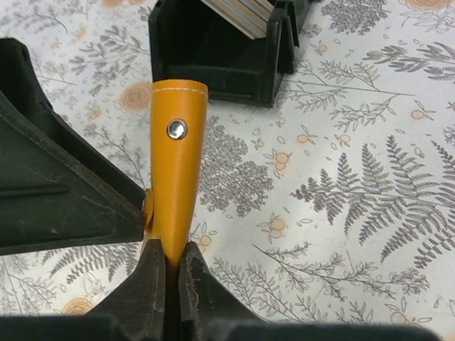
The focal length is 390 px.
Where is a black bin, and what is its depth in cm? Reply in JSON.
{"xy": [203, 53], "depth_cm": 41.0}
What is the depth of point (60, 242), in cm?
15.8
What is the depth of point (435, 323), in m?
0.249
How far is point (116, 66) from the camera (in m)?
0.456
